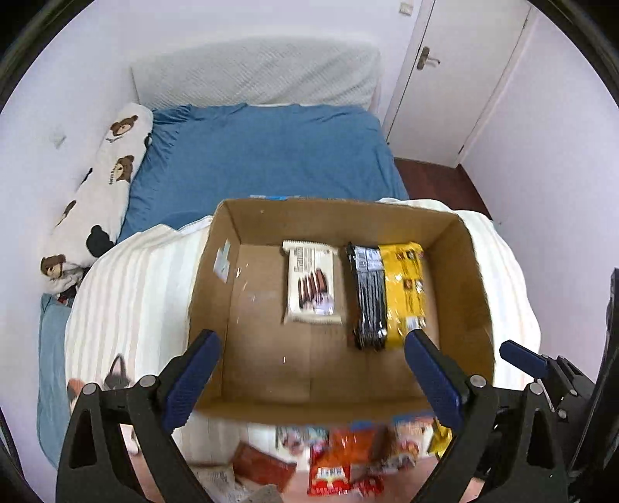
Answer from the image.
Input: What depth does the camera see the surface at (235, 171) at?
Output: 90.7 cm from the camera.
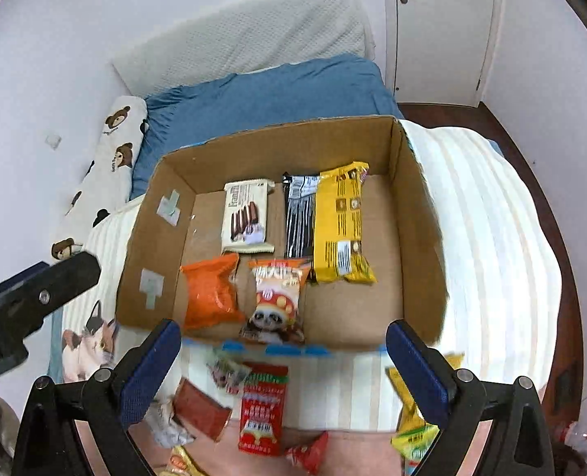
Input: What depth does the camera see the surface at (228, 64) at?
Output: 121.6 cm from the camera.
